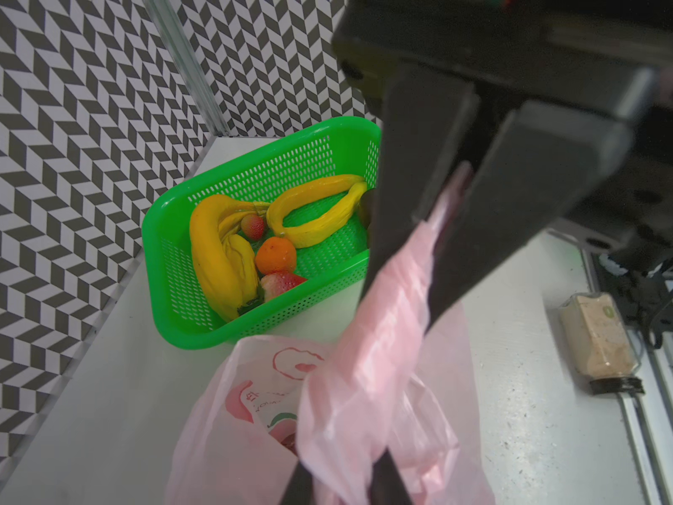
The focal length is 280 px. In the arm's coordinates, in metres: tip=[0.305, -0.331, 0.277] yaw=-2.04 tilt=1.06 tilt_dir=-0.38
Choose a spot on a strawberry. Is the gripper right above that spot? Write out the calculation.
Strawberry: pixel (283, 279)
Spot straight below the gripper: (339, 440)
Error right in the picture ≈ -0.105 m
Error up in the picture ≈ 0.198 m
Picture right, in the arm's axes = (cos(yaw), sin(yaw)) = (cos(-2.04), sin(-2.04)) = (-0.452, -0.892)
Picture up, in the arm's axes = (-sin(yaw), cos(yaw)) = (0.892, -0.452)
Move = error right × picture right + error up × picture up = -0.105 × (-0.452, -0.892) + 0.198 × (0.892, -0.452) = (0.224, 0.004) m
Target = tip + move = (0.305, -0.331) + (0.224, 0.004) = (0.529, -0.327) m
Distance to move = √(0.224² + 0.004²) = 0.224 m
Lined up (within 0.02 m)? 0.224 ≥ 0.02, so no
